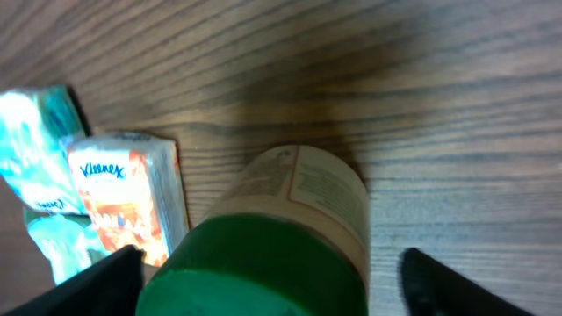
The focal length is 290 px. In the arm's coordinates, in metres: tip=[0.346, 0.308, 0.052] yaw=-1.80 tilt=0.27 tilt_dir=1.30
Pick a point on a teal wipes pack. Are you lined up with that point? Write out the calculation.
Teal wipes pack: pixel (41, 127)
Spot straight below the gripper: (308, 181)
Error right in the image: about -0.141 m
Error up in the image: about 0.023 m
Image right, in the arm's axes = (cos(yaw), sin(yaw)) = (cos(-1.80), sin(-1.80)) = (-0.227, -0.974)
Image up, in the arm's axes = (-sin(yaw), cos(yaw)) = (0.974, -0.227)
Move = error right * image right + error up * image up = -0.141 * (-0.227, -0.974) + 0.023 * (0.974, -0.227) = (0.054, 0.132) m
New position = tip + move = (0.346, 0.308) + (0.054, 0.132) = (0.400, 0.440) m
Length of the move = sqrt(0.054^2 + 0.132^2) = 0.143 m
Lined up (within 0.02 m)? 0.143 >= 0.02, so no
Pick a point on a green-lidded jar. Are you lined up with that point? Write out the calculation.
Green-lidded jar: pixel (270, 260)
Spot straight below the gripper: (308, 181)
Error right in the image: about 0.004 m
Error up in the image: about 0.021 m (measured parallel to the ground, though from here the point appears below the landing spot)
Image right, in the arm's axes = (cos(yaw), sin(yaw)) = (cos(-1.80), sin(-1.80)) = (-0.227, -0.974)
Image up, in the arm's axes = (-sin(yaw), cos(yaw)) = (0.974, -0.227)
Move = error right * image right + error up * image up = 0.004 * (-0.227, -0.974) + 0.021 * (0.974, -0.227) = (0.020, -0.009) m
New position = tip + move = (0.346, 0.308) + (0.020, -0.009) = (0.366, 0.299) m
Length of the move = sqrt(0.020^2 + (-0.009)^2) = 0.022 m
Lined up (within 0.02 m)? 0.022 >= 0.02, so no
